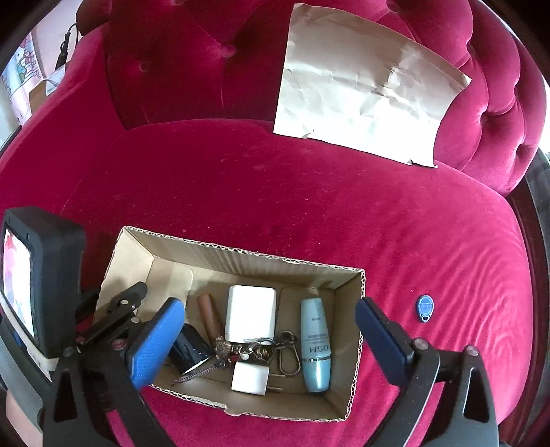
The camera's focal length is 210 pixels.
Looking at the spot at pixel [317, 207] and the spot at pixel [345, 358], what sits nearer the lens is the spot at pixel [345, 358].
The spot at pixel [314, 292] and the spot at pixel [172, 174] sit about 24 centimeters from each other.
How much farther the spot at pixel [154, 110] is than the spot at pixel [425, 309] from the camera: 14 centimeters.
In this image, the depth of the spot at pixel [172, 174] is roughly 27 centimeters.
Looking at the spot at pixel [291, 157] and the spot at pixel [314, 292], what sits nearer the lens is the spot at pixel [314, 292].
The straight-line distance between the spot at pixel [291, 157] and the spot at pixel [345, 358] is 25 centimeters.
